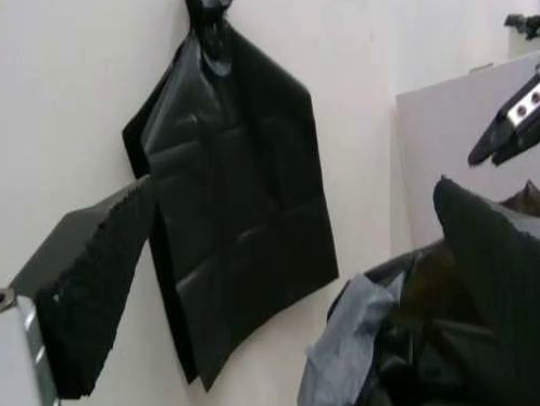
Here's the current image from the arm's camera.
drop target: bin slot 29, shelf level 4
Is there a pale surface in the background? Yes, there is a pale surface in the background.
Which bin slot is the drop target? The drop target is bin slot 29.
Is the bag near (x=397, y=348) less than 730 mm from the camera? Yes or no? Yes
Which of these two is further from the camera: point (x=180, y=391), point (x=4, y=231)? Point (x=180, y=391)
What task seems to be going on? Handling plastic bags
What's the depth of point (x=218, y=367) in this frame? Around 487 mm
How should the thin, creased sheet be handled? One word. Gently
What depth does the camera see point (x=364, y=167) at? Around 768 mm
